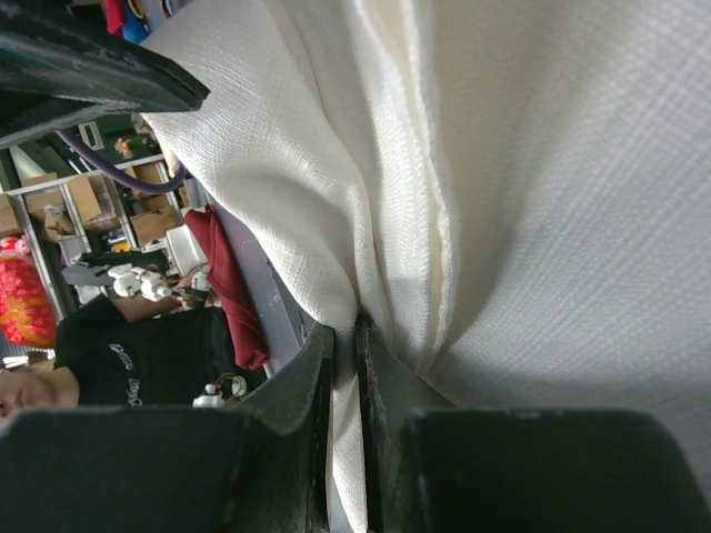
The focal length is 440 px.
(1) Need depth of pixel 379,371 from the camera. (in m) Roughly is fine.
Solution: 0.10 m
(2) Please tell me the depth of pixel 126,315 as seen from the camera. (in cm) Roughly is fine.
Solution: 107 cm
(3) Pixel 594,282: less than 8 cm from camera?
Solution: yes
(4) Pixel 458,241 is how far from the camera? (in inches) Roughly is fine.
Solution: 4 in
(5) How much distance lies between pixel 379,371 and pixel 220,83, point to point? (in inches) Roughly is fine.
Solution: 3 in
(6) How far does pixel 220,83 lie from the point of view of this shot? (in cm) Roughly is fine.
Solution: 11 cm
